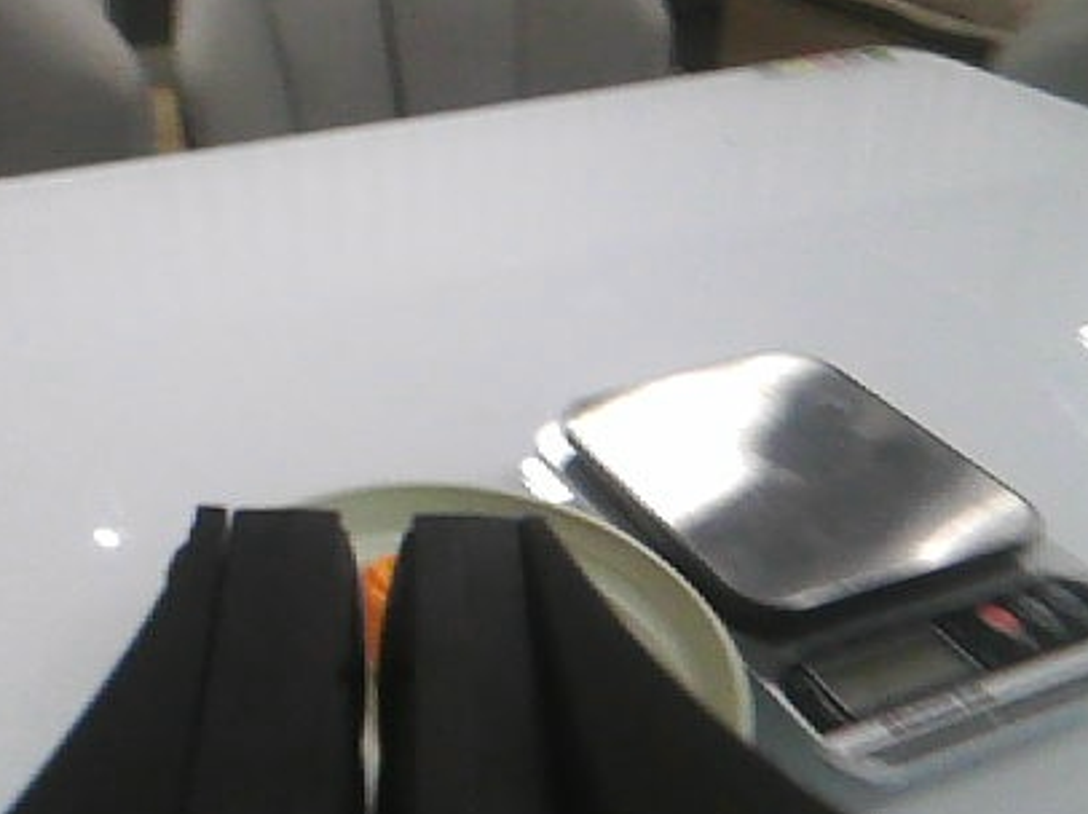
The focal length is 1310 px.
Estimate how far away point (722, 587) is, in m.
0.450
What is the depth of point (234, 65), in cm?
114.1
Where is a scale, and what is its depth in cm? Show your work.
Position in the image: (893, 590)
Edge pixels: (651, 380), (1033, 725)
Apparent size = sqrt((1033 - 651)**2 + (725 - 380)**2) = 515 px
Actual size ~ 19.6 cm
Distance = focal length * actual size / apparent size = 1310 * 19.6 / 515 = 49.9 cm
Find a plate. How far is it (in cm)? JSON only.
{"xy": [655, 603], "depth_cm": 46.3}
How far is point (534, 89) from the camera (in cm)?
127.8
